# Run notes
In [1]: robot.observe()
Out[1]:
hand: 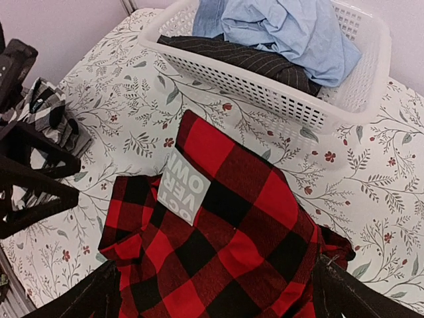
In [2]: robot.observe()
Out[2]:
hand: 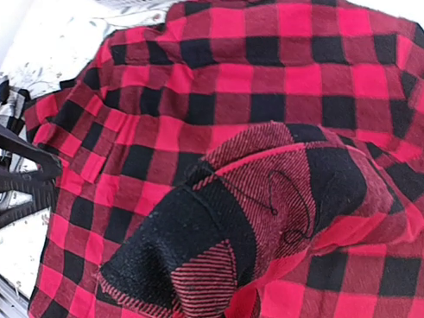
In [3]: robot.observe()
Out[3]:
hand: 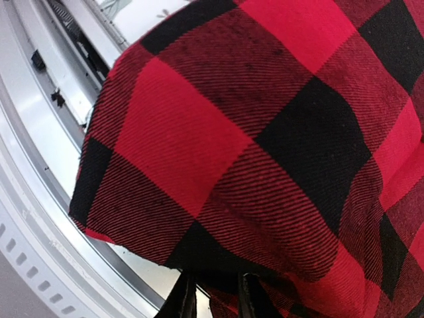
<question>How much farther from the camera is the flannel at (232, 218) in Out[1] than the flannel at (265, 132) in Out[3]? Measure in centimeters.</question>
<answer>13.3 centimetres</answer>
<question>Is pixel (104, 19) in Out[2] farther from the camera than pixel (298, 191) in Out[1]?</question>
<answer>Yes</answer>
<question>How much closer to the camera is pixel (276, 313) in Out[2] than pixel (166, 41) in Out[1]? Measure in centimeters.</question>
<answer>5.6 centimetres</answer>
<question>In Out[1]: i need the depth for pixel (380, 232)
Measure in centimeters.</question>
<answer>23.1 centimetres</answer>
